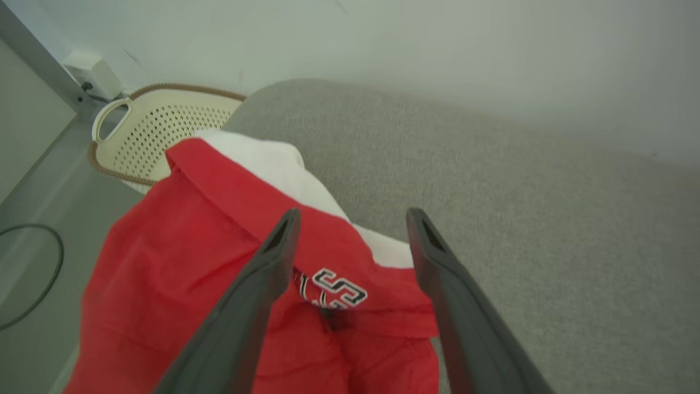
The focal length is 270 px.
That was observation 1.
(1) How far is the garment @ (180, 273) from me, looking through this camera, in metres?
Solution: 0.147 meters
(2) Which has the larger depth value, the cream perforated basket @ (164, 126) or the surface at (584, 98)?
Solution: the cream perforated basket @ (164, 126)
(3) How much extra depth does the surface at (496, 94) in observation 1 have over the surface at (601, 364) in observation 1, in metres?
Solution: 0.232 meters
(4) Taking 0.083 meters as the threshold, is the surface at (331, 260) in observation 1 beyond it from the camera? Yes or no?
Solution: yes
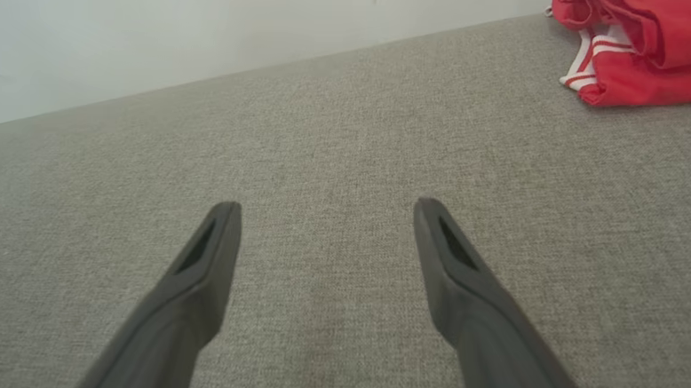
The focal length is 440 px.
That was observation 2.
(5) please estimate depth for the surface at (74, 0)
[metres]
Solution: 0.522 meters
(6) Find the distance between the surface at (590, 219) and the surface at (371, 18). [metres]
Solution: 0.400 meters
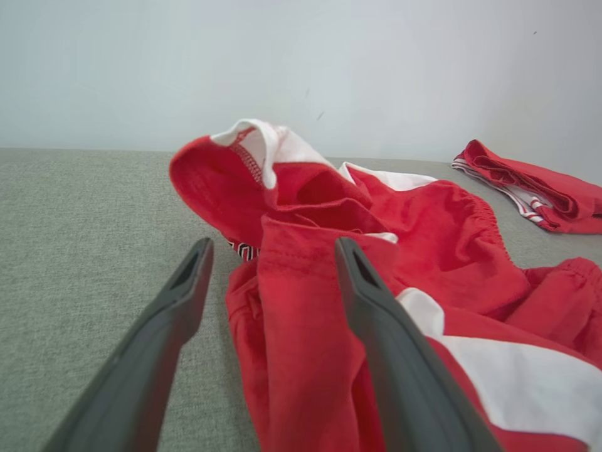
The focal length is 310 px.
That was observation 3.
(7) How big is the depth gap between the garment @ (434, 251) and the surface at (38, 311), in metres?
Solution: 0.097 meters
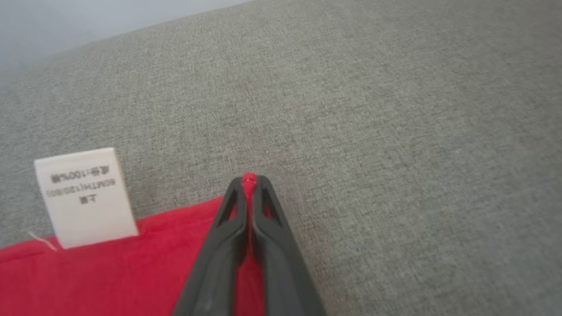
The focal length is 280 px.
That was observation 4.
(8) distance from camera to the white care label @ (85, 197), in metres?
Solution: 0.081 meters
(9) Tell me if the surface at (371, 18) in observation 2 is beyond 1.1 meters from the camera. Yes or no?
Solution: no
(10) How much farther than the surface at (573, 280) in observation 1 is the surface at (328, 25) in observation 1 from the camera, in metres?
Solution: 0.198 meters
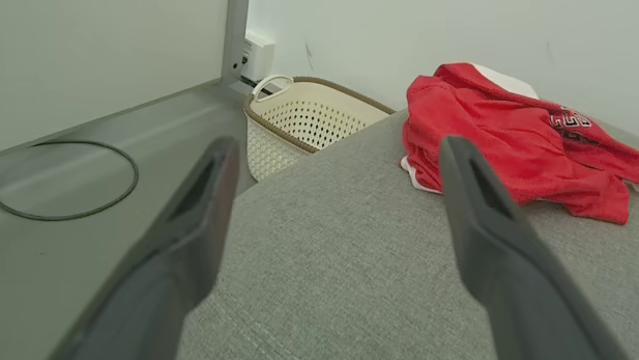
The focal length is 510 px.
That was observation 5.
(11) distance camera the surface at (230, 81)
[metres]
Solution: 1.060 meters
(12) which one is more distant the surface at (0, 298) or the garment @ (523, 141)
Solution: the surface at (0, 298)
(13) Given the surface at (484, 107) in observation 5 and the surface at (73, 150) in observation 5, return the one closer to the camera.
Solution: the surface at (484, 107) in observation 5
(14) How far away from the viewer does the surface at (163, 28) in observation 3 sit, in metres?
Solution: 0.349 meters
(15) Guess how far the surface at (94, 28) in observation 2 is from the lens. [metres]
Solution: 0.543 meters
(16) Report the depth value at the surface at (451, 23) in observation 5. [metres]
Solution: 0.788 meters
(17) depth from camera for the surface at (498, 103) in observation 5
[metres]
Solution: 0.443 meters
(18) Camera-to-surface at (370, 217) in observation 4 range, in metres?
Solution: 0.101 meters
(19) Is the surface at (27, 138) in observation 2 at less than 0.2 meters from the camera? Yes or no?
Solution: no
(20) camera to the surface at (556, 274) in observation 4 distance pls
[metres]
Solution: 0.091 meters
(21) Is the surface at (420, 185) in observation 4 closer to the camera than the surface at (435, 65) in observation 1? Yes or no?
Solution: yes
